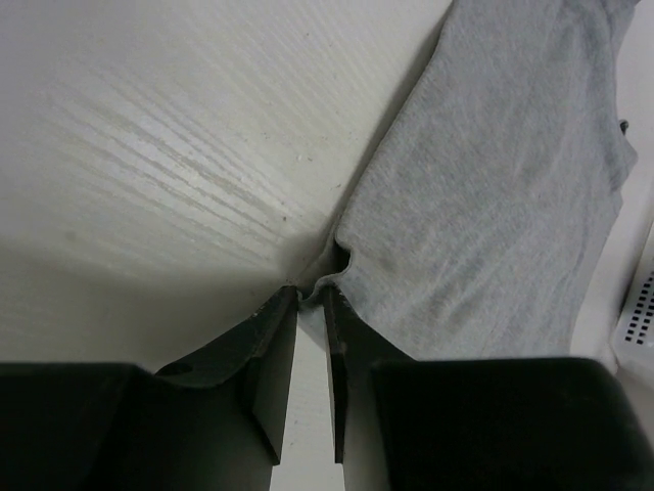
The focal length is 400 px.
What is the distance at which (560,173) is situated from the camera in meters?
0.308

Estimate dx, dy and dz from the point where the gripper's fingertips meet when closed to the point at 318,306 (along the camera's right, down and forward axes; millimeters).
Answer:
(4, 6, 12)

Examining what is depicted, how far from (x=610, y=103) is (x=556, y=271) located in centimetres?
15.2

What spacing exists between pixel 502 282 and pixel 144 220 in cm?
24.8

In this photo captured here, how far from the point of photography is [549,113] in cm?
27.0

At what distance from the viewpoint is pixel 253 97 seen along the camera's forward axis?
0.422 ft

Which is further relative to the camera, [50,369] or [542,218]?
[542,218]

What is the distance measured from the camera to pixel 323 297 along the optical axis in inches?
6.10

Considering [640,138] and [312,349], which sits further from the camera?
[640,138]

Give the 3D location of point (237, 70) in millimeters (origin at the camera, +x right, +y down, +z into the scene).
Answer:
(-25, -56, 123)

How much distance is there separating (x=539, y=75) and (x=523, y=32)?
0.034 metres

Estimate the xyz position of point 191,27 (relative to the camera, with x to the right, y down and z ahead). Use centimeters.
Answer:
(-3.6, -6.3, 11.2)

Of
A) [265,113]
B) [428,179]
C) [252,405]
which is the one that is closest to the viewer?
[252,405]

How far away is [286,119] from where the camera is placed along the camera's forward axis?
13.8cm

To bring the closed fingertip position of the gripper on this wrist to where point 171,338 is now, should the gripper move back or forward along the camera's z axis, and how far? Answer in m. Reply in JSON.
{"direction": "back", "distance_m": 0.023}

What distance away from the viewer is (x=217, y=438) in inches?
2.48

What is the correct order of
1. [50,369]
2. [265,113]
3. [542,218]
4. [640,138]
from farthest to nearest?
[640,138] → [542,218] → [265,113] → [50,369]

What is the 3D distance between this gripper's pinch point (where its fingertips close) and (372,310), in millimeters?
50

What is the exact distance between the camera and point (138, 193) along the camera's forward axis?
0.365ft

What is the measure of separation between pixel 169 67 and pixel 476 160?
172 mm

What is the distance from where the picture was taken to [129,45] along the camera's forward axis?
0.102m

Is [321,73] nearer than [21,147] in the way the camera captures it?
No

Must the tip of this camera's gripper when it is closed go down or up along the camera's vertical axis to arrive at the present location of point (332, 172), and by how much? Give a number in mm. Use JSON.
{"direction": "up", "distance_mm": 48}

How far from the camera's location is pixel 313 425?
180 mm

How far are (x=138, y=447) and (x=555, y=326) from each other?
1.405 ft

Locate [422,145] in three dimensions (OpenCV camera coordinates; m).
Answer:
(0.049, -0.050, 0.188)
